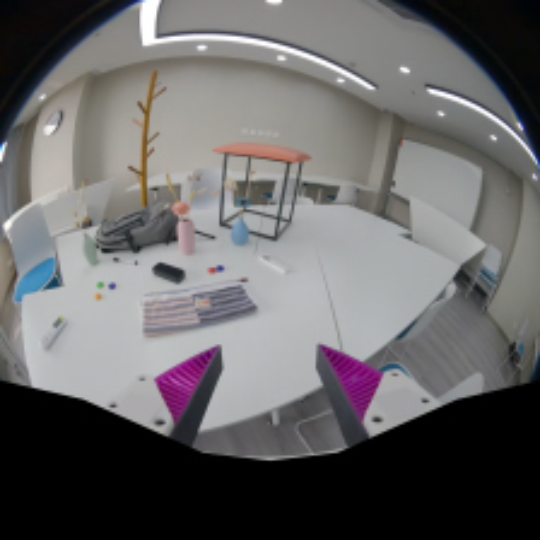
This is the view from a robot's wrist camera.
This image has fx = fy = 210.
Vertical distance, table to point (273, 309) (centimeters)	0.0
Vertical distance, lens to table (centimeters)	47.9
